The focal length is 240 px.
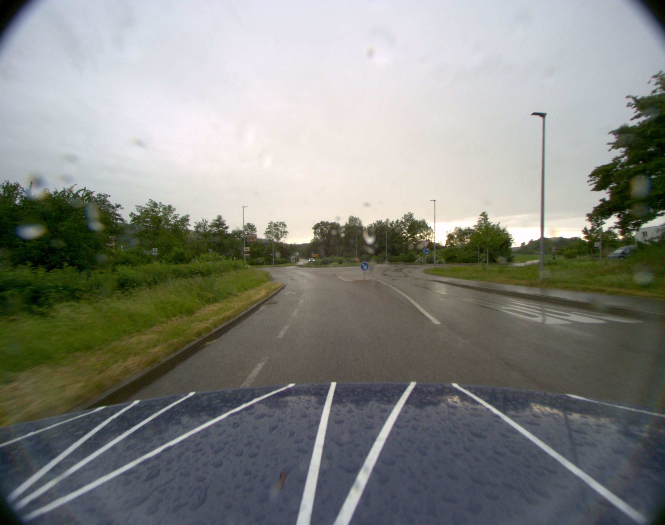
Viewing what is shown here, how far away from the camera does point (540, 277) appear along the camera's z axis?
11.4 metres

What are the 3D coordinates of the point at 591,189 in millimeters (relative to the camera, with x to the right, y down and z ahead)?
(15530, -4355, 14033)

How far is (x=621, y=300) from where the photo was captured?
291 inches

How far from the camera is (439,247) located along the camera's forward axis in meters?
61.8

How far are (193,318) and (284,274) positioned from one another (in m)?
19.7

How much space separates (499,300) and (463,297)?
1213 millimetres

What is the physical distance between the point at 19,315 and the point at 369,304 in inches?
340

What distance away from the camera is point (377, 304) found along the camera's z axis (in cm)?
842

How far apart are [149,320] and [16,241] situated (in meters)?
18.6

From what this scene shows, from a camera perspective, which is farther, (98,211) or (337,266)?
(337,266)

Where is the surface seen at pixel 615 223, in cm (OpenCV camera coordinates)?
(1559, -212, 1286)

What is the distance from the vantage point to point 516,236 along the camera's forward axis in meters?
46.0

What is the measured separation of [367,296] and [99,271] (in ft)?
64.8

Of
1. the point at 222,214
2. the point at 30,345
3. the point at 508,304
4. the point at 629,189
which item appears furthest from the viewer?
the point at 222,214

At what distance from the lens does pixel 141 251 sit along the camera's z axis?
4476 cm

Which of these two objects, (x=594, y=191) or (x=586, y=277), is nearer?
(x=586, y=277)

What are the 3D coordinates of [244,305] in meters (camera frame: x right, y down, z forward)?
(-3.18, 1.56, 8.56)

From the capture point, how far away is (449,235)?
202ft

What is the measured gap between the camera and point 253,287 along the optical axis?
12.6 m

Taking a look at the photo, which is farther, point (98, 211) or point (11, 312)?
point (98, 211)

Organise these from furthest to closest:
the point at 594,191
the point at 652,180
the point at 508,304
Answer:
the point at 594,191, the point at 652,180, the point at 508,304

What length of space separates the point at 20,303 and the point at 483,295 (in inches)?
556

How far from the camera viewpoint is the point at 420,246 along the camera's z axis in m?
57.6
